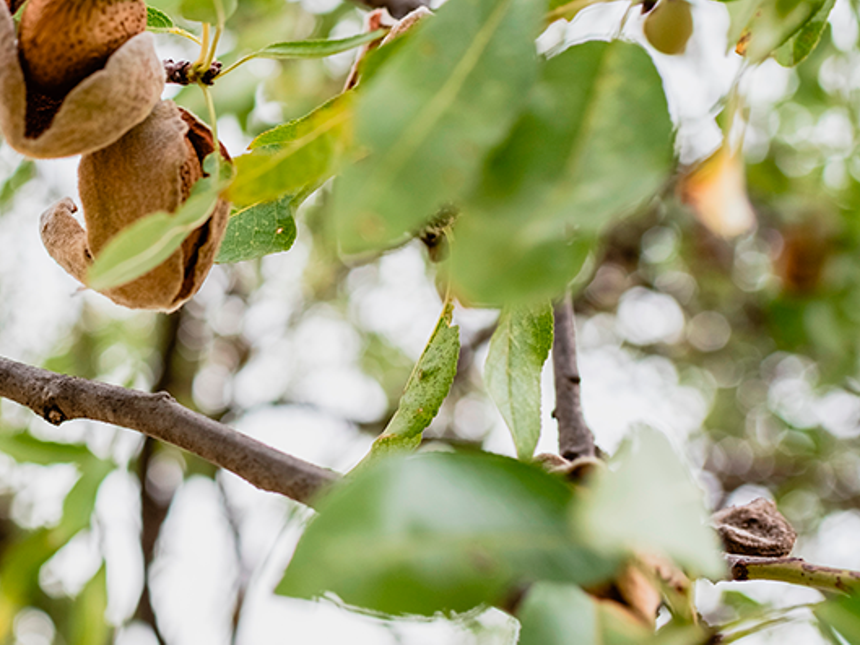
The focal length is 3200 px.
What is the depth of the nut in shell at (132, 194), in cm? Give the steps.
Edge pixels: (201, 121), (85, 285)
Physical size ≈ 3.7 cm
Size in the image = √((201 - 85)² + (285 - 121)²) = 201 px
Distance = focal length × physical size / size in the image = 3200 × 3.7 / 201 = 58.9 cm
